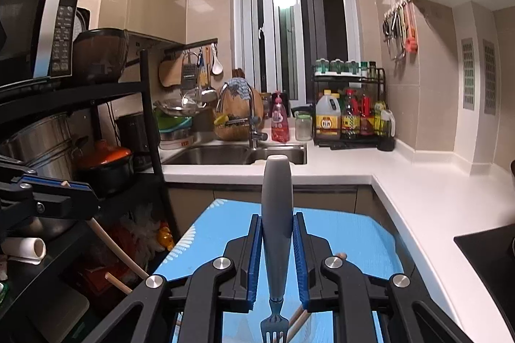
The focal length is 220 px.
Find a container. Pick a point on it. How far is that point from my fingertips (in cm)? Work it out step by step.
Where the fingertips would meet: pixel (278, 228), depth: about 12.9 cm
Container: pixel (328, 112), depth: about 106.9 cm
Forward = object depth - fingertip depth = 106.9 - 12.9 = 94.0 cm
Right of the fingertips: about 25.7 cm
Down from the fingertips: about -31.2 cm
Total distance = sqrt(forward^2 + right^2 + down^2) = sqrt(94.0^2 + 25.7^2 + (-31.2)^2) = 102.3 cm
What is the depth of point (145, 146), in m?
0.859
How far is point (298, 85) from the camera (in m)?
1.295
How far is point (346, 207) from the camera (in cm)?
77.8
